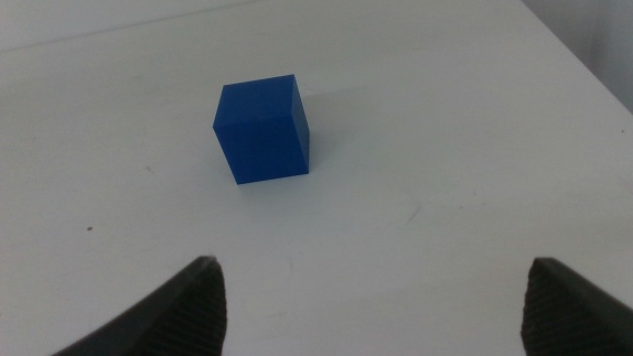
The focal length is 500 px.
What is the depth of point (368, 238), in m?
0.289
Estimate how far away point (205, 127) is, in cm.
40.9
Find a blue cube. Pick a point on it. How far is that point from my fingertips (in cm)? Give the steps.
Where the fingertips would meet: at (373, 294), depth ≈ 11.9 cm
Blue cube: at (259, 126), depth ≈ 31.2 cm
Ahead = object depth - fingertip depth = 31.2 - 11.9 = 19.3 cm
Right of the fingertips ≈ -5.9 cm
Down from the fingertips ≈ -5.3 cm
Distance = √(ahead² + right² + down²) = √(19.3² + (-5.9)² + (-5.3)²) = 20.9 cm
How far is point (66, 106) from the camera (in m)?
0.476
